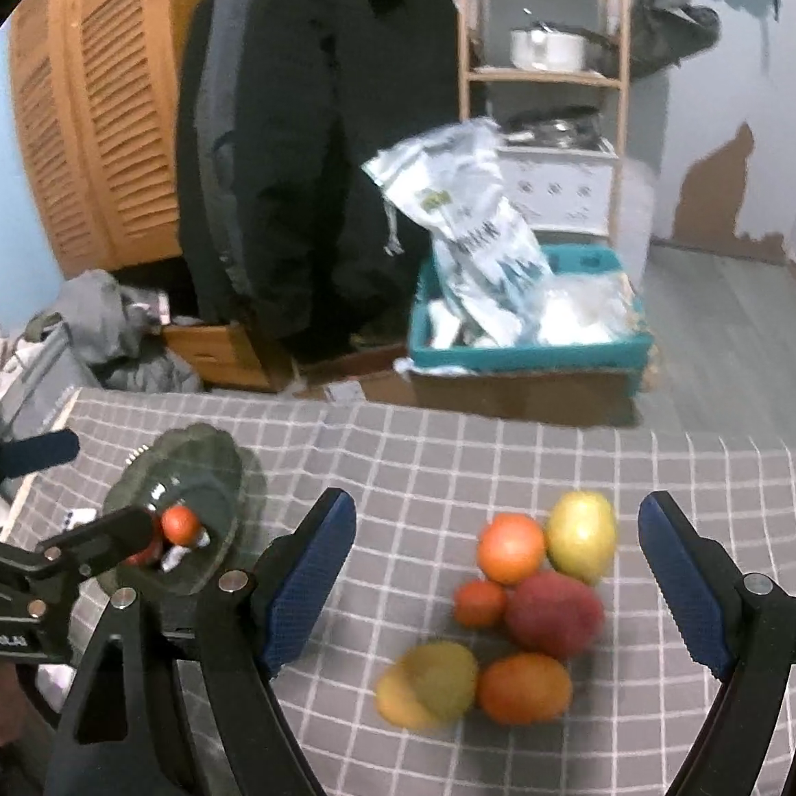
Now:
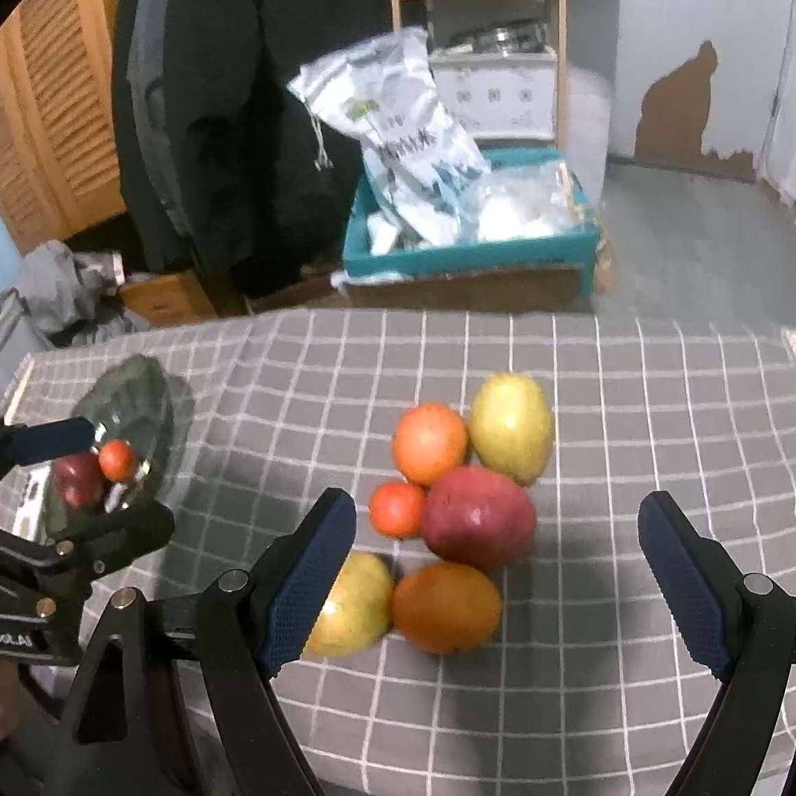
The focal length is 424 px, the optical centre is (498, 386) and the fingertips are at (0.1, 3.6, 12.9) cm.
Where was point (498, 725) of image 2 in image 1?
[560, 784]
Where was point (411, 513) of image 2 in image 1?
[493, 608]
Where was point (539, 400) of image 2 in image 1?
[609, 514]
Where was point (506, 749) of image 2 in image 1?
out of view
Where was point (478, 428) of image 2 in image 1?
[556, 539]
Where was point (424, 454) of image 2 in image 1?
[509, 562]
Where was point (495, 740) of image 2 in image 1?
out of view
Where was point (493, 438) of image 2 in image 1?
[569, 547]
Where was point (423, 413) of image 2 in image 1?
[510, 524]
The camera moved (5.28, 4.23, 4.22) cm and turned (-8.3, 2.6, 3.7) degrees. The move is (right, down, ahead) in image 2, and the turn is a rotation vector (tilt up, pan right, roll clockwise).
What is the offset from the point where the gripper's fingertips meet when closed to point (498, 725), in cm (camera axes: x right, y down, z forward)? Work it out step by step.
Match in image 1: (560, 784)
Lens distortion: too large to triangulate
Depth by eye ≈ 20.0 cm
Right of the camera ≈ 0.1 cm
Down from the camera ≈ 21.0 cm
From the fingertips = (right, down, depth) − fingertips = (0.1, 21.0, 20.0) − (0.1, 3.6, 12.9) = (0.0, 17.4, 7.1) cm
Would the fingertips close on that exact spot? no
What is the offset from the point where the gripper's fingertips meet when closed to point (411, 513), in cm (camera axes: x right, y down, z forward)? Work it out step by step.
Match in image 1: (493, 608)
Lens distortion: too large to triangulate
Depth by eye ≈ 27.2 cm
Right of the camera ≈ -5.9 cm
Down from the camera ≈ 8.6 cm
From the fingertips = (right, down, depth) − fingertips = (-5.9, 8.6, 27.2) − (0.1, 3.6, 12.9) = (-6.0, 5.0, 14.3) cm
Would the fingertips close on that exact spot? no
